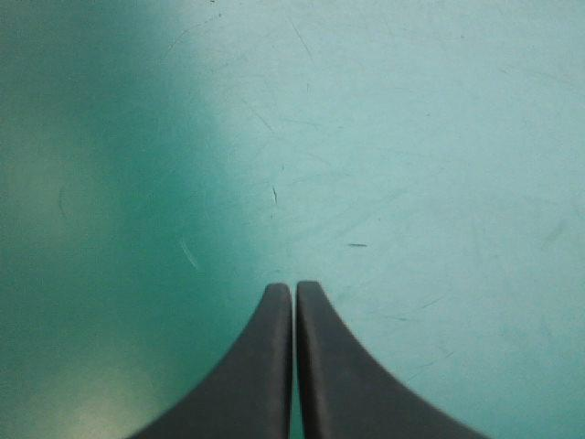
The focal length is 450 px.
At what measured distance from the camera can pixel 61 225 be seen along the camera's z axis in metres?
0.239

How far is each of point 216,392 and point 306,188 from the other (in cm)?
17.6

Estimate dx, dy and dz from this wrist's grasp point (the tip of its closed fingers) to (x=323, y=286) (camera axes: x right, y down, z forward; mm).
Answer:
(15, 13, 103)

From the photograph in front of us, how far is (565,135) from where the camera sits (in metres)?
0.247

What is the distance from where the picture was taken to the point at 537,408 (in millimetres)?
202

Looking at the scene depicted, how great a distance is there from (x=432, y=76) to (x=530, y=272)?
119 mm

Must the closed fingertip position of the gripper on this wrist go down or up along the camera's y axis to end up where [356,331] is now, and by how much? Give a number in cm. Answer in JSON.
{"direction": "down", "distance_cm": 3.2}

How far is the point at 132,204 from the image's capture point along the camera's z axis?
0.791ft

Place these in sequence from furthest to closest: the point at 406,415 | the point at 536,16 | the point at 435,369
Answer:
the point at 536,16 → the point at 435,369 → the point at 406,415

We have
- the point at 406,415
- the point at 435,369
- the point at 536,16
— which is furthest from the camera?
the point at 536,16

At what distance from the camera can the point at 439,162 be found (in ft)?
0.800

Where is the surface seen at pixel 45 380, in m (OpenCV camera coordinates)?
(-0.113, 0.085, 0.212)

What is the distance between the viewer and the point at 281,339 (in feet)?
0.287

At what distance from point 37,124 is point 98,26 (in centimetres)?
7.4

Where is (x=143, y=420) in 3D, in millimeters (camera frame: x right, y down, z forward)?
(-66, 100, 205)

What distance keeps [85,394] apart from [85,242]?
0.238ft

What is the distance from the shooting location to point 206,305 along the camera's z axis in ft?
0.726

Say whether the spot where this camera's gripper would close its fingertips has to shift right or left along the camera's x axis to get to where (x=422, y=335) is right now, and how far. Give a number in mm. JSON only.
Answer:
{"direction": "right", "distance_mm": 61}

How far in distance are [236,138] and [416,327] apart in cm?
13.6

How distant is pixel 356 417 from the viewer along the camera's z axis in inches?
2.44

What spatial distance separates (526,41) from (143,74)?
8.94 inches

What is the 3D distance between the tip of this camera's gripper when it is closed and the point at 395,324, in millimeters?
111

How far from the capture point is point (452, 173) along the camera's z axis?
241mm

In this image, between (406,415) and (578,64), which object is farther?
(578,64)

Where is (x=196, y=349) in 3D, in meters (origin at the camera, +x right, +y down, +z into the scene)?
(-0.043, 0.072, 0.214)

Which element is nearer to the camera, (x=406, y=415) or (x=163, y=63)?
(x=406, y=415)
